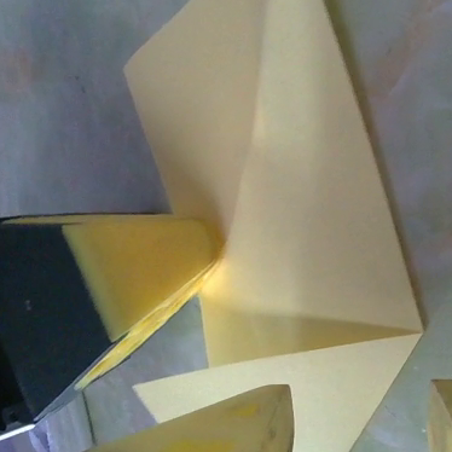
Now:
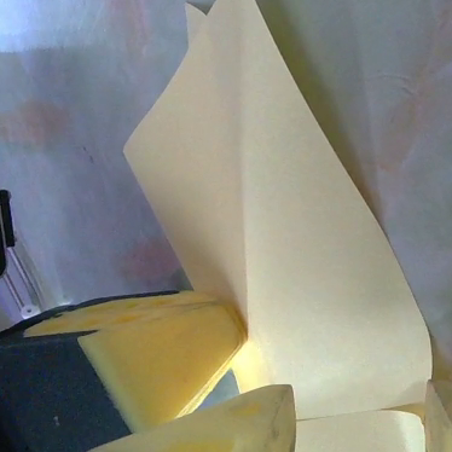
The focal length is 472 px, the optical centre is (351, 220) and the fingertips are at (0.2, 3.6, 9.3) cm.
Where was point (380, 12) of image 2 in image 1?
out of view
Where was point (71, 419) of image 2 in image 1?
[44, 305]
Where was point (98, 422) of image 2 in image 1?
[71, 310]
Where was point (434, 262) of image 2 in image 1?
[407, 180]
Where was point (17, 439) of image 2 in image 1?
out of view
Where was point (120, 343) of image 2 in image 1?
[102, 242]
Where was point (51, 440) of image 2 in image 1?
[19, 323]
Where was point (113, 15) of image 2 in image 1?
out of view
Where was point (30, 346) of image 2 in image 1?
[13, 234]
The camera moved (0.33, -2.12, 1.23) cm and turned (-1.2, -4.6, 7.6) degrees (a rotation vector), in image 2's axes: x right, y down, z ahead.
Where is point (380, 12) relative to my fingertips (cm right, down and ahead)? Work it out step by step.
Same point in image 1: out of view, so can't triangulate
Depth by eye ≈ 8.1 cm
Right of the camera = (x - centre x) · depth / focal length = (380 - 351) · 8.1 / 472 = 0.5 cm
Down from the camera = (y - centre y) · depth / focal length = (12 - 220) · 8.1 / 472 = -3.6 cm
From the fingertips = (right, down, depth) - fingertips = (0.5, -3.6, 8.1) - (0.2, 3.6, 9.3) = (0.3, -7.2, -1.2) cm
Between the fingers? no
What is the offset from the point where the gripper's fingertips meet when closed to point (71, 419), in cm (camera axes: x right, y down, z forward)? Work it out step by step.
Same point in image 1: (44, 305)
Lens distortion: small
Corrected for the turn = (44, 305) rotated by (1.2, 4.6, -7.6) degrees = (109, 327)
Disparity in y = 327 - 419 = -92 px
Pixels from centre = 327 - 220 = 107 px
Depth = (focal length · move down - pixels from centre · move ahead) / disparity = (472 · (-2.12) - 107 · 1.23) / (-92) = (-1000.64 - 131.61) / (-92) = -1132.25 / (-92) = 12.3 cm
Right of the camera ≈ -7.4 cm
Down from the camera ≈ 5.3 cm
From the fingertips = (right, down, depth) - fingertips = (-7.4, 5.3, 12.3) - (0.2, 3.6, 9.3) = (-7.6, 1.7, 3.0) cm
Between the fingers? no
